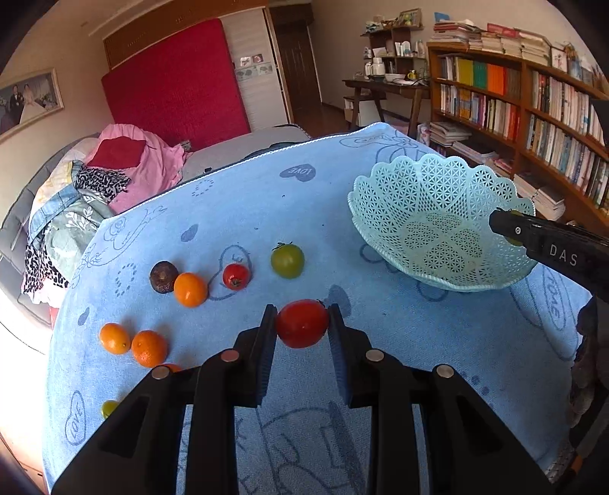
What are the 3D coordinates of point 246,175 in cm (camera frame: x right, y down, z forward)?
(-11.5, -15.5, 45.3)

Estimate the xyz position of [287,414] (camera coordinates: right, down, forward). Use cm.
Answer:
(-1.1, 12.6, 15.0)

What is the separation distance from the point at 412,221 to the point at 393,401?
0.249m

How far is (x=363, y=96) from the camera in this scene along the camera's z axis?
2265mm

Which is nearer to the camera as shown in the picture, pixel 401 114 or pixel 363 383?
pixel 363 383

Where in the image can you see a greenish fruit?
[108, 408]

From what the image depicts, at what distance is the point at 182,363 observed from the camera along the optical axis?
0.189 m

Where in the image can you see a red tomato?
(302, 323)

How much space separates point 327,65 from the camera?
3.483 meters

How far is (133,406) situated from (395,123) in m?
2.565

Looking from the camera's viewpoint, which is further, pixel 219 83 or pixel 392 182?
pixel 219 83

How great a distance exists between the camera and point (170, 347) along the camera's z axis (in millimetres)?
202

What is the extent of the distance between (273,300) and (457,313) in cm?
17.9

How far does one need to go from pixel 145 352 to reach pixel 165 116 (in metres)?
3.212

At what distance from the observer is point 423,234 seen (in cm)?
24.3

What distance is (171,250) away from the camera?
1.034ft

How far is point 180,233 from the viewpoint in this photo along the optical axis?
1.123 ft

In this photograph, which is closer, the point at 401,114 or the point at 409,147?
the point at 409,147

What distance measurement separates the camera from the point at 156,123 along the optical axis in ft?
7.489

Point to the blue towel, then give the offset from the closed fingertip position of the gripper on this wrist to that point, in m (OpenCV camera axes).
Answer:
(418, 342), offset (0.098, 0.042, 0.039)
